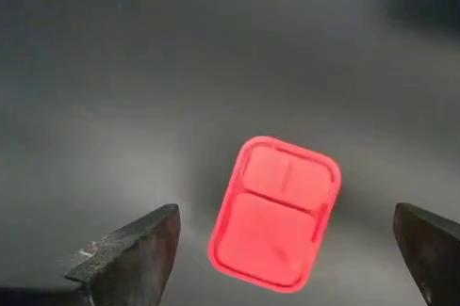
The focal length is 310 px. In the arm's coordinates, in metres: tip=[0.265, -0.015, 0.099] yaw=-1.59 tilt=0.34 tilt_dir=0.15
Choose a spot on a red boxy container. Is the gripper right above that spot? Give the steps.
Red boxy container: pixel (284, 183)
Going straight down, the gripper lands at: (292, 203)
Offset right in the image ≈ -0.004 m
Offset up in the image ≈ 0.010 m
Image right, in the arm's axes = (cos(yaw), sin(yaw)) = (cos(-1.59), sin(-1.59)) = (-0.019, -1.000)
Image up, in the arm's axes = (-sin(yaw), cos(yaw)) = (1.000, -0.019)
Move = offset right × image right + offset up × image up = -0.004 × (-0.019, -1.000) + 0.010 × (1.000, -0.019) = (0.010, 0.004) m
New position = tip + move = (0.265, -0.015) + (0.010, 0.004) = (0.275, -0.011) m
Distance to move = √(0.010² + 0.004²) = 0.011 m
Lined up (within 0.02 m)? 0.011 < 0.02, so yes
